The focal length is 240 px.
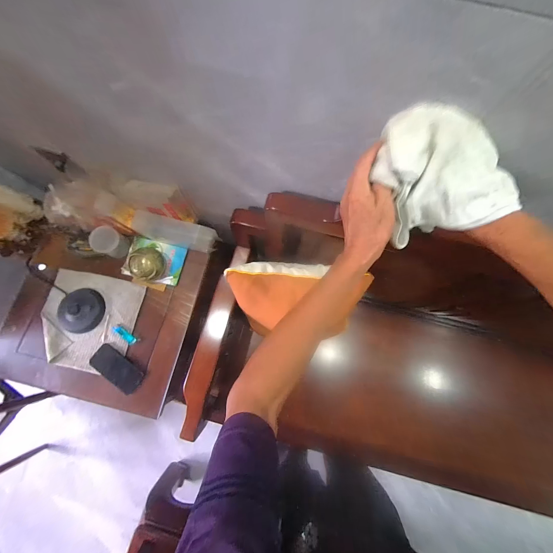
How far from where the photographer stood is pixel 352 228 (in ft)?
1.044

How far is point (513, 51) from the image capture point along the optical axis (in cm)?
21.2

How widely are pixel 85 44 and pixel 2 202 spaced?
711mm

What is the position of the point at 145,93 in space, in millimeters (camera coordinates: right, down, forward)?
(-197, -275, 356)

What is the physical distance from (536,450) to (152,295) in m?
1.598

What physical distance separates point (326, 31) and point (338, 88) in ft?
0.199

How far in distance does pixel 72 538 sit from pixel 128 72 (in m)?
2.018

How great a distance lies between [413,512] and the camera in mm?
1162

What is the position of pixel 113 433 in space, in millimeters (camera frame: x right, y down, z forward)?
(-835, 808, 1218)

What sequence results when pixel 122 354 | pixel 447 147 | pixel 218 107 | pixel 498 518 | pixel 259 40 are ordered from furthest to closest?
pixel 498 518
pixel 122 354
pixel 218 107
pixel 259 40
pixel 447 147

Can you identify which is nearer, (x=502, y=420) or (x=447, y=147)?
(x=447, y=147)

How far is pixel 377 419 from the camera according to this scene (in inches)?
57.99

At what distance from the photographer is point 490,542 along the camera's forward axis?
103.7 centimetres

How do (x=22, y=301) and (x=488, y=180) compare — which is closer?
(x=488, y=180)

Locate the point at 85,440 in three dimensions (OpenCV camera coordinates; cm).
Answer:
(-93.4, 80.1, 115.8)

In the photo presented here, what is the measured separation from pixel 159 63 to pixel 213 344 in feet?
2.028

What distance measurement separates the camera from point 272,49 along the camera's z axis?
317 mm

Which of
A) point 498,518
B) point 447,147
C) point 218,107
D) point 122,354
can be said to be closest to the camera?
point 447,147

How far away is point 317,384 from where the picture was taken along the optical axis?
5.371 ft

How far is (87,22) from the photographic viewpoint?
0.282 metres

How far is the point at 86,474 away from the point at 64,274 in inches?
45.54

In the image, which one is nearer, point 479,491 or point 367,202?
point 367,202

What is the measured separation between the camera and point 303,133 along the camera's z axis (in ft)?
1.318
